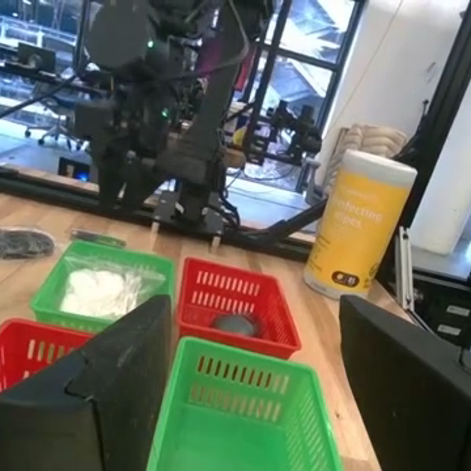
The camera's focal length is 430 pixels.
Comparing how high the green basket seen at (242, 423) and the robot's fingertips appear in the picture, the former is lower.
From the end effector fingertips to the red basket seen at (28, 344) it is 257 millimetres.
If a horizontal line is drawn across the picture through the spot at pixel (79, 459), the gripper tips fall above it.
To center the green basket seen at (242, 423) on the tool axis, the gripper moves 5 millimetres to the right and 204 millimetres down.
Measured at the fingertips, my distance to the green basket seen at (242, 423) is 271 millimetres.
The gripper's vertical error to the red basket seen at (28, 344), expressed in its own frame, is 121 millimetres down.
